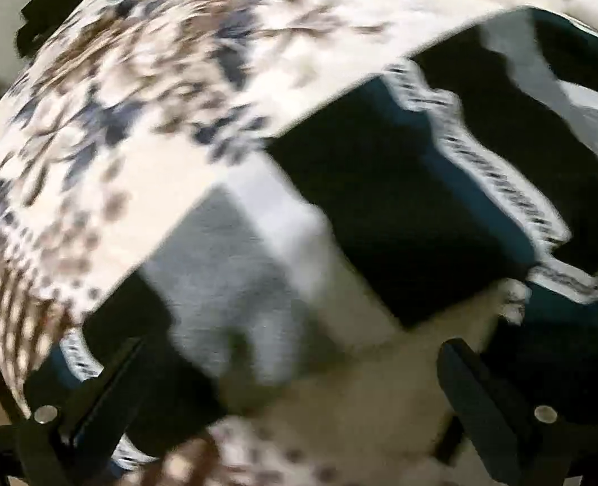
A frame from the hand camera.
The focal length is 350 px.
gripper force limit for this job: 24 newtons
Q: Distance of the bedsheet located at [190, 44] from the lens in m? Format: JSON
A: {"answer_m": 0.269}
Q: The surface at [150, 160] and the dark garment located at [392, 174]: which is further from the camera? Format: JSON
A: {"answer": "surface at [150, 160]"}
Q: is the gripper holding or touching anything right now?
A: it doesn't look like it's holding anything, the two fingers are open and apart.
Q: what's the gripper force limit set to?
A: the gripper force limit is 24 newtons.
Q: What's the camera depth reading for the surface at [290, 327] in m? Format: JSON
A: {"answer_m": 0.169}
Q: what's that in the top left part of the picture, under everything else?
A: cream cloth with a flower print
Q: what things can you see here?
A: a striped piece of clothing or knit fabric lying on a floral cloth, plus the two dark gripper fingers.
